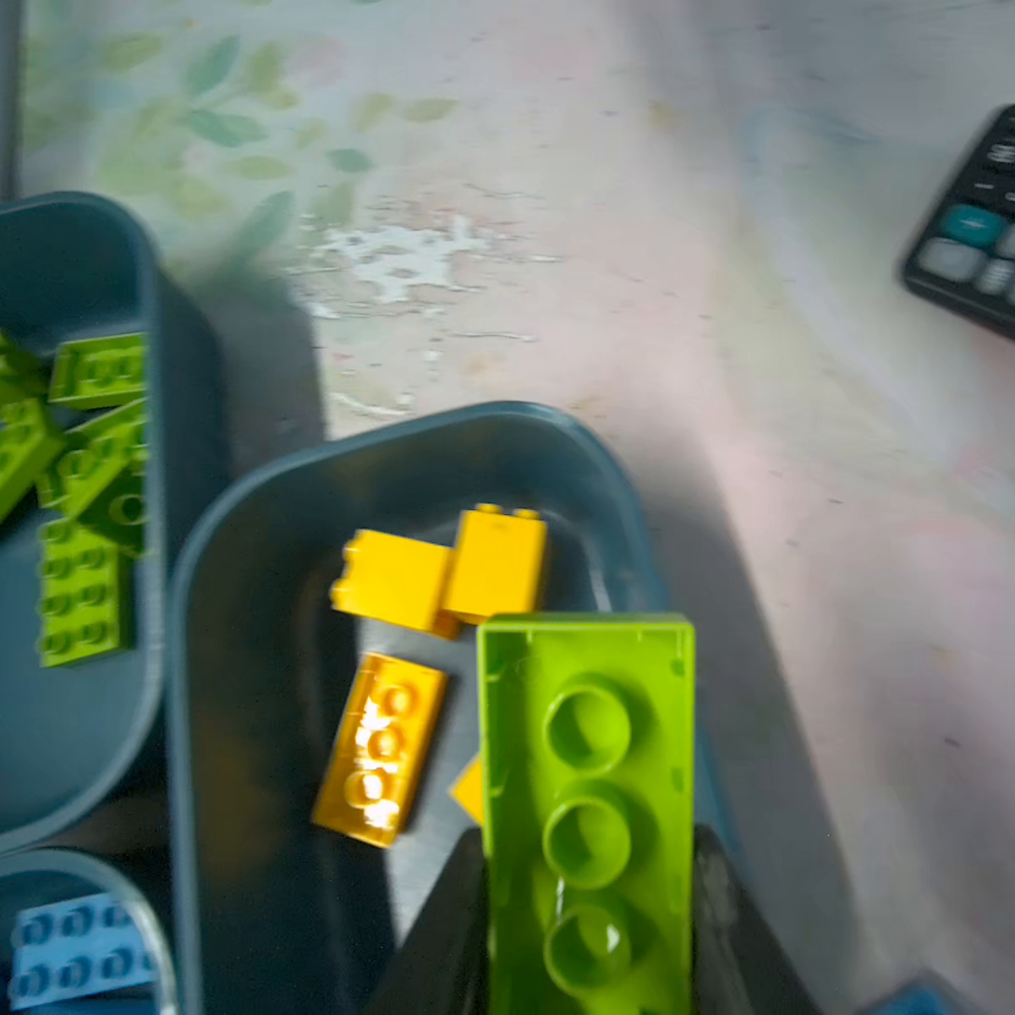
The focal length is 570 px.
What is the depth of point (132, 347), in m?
0.289
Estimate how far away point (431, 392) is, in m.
0.285
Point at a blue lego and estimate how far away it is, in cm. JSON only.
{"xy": [78, 942], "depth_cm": 21.9}
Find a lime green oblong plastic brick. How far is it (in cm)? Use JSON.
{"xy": [585, 678], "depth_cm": 7.9}
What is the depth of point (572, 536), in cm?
25.8
